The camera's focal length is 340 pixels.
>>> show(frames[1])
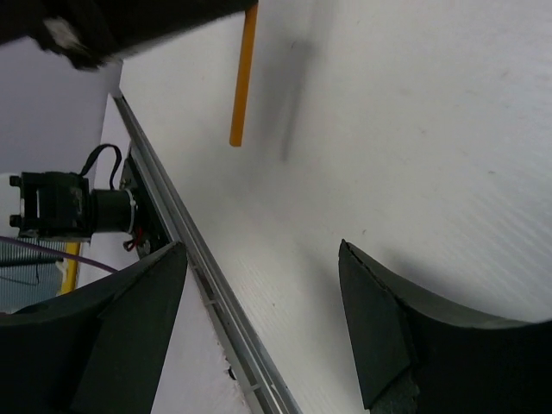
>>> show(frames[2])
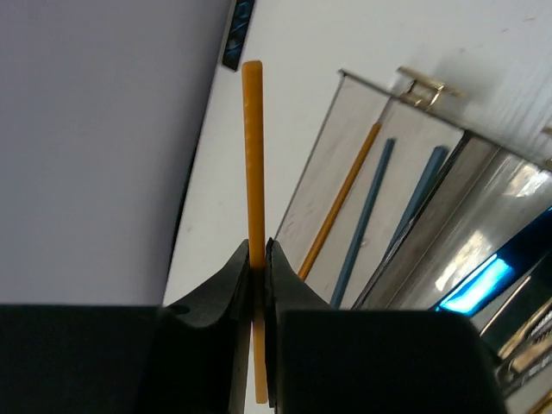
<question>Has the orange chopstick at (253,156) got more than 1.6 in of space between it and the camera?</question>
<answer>Yes</answer>
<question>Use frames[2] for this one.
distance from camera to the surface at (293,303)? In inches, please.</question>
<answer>3</answer>
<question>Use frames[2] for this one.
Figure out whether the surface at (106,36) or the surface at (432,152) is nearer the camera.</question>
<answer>surface at (432,152)</answer>
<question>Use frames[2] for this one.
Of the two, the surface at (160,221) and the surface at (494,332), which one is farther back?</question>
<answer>surface at (160,221)</answer>
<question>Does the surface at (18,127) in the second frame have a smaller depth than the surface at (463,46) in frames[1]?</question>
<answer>No</answer>
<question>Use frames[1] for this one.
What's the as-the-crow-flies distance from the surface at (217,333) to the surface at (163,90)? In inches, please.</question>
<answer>13</answer>
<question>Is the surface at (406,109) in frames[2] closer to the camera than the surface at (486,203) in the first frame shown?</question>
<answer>No</answer>
